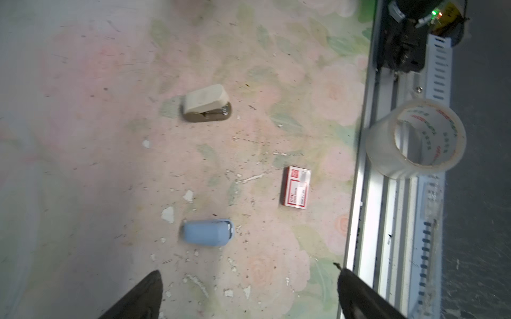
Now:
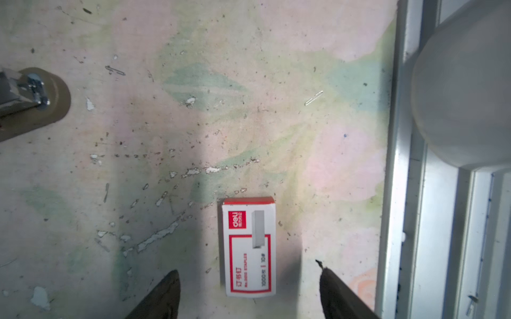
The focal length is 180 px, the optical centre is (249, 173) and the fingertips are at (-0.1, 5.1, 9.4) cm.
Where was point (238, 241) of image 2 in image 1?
[294, 182]
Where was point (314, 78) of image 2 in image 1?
[329, 129]
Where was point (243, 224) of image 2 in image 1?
[296, 176]
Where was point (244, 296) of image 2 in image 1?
[293, 206]
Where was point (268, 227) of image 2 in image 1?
[306, 179]
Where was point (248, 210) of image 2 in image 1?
[300, 170]
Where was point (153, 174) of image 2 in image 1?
[258, 150]
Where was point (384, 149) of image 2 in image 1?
[354, 162]
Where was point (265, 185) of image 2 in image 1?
[305, 165]
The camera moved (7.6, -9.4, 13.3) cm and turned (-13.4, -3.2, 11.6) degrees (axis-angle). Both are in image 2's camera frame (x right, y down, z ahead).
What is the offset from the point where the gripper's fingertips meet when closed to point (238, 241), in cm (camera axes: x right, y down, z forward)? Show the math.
Match in image 1: (294, 182)
Lens distortion: small
With the camera's turn undone = (294, 182) rotated by (13.4, 3.2, -11.6) degrees = (303, 129)
Shift in y = 129 - 241 = -112 px
Pixels from centre = 129 - 173 = -44 px
Depth = (focal length × move down - pixels from centre × move ahead) / shift = (180 × (-9.4) - (-44) × 13.3) / (-112) = (-1692 - (-585.2)) / (-112) = -1106.8 / (-112) = 9.9 cm
Right of the camera ≈ -0.6 cm
Down from the camera ≈ 3.5 cm
Offset = (right, down, depth) - fingertips = (-0.6, 3.5, 9.9) - (-0.1, 5.1, 9.4) = (-0.5, -1.6, 0.5) cm
Would closing now pinch that exact spot? maybe
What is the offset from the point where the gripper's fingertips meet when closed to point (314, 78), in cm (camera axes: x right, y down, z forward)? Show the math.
Match in image 1: (329, 129)
Lens distortion: small, but non-square pixels can throw off triangulation
Depth by eye ≈ 10.8 cm
Right of the camera ≈ 4.0 cm
Down from the camera ≈ -5.3 cm
Offset = (right, down, depth) - fingertips = (4.0, -5.3, 10.8) - (-0.1, 5.1, 9.4) = (4.1, -10.4, 1.4) cm
Would closing now pinch that exact spot? no
